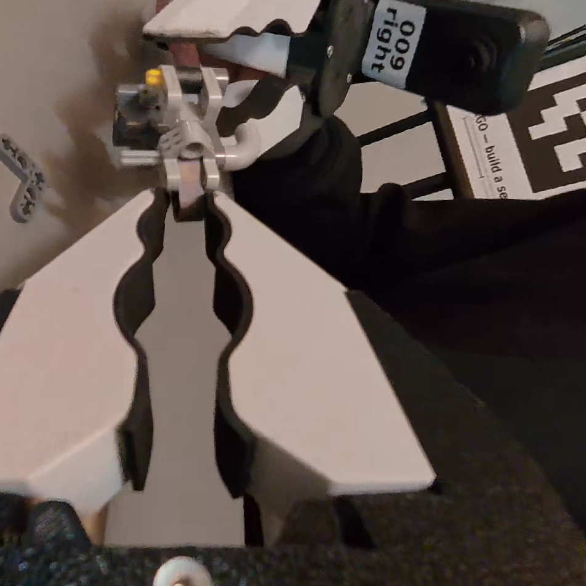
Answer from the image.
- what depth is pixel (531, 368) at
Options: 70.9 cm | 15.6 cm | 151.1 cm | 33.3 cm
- 33.3 cm
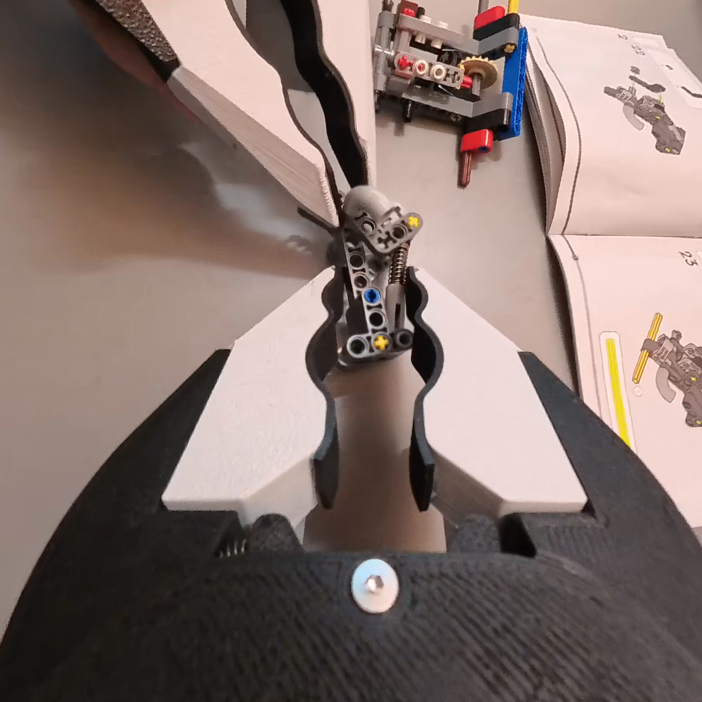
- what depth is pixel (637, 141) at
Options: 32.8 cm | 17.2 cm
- 17.2 cm
